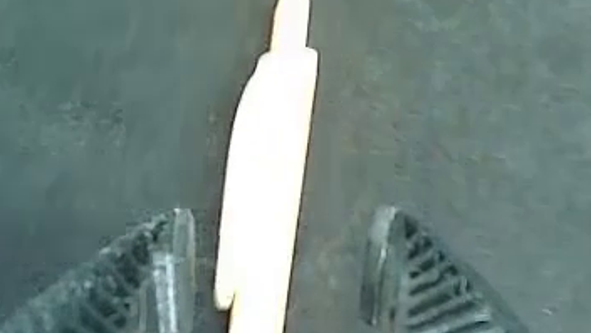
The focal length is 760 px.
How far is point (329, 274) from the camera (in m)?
0.178
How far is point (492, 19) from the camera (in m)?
0.165
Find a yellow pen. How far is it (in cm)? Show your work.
Location: (259, 145)
Edge pixels: (217, 257), (291, 267)
Size in the image = √((291 − 217)² + (267 − 257)²) = 75 px
Physical size ≈ 1.6 cm
Depth = focal length × physical size / size in the image = 760 × 1.6 / 75 = 16.2 cm
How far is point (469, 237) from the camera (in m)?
0.178
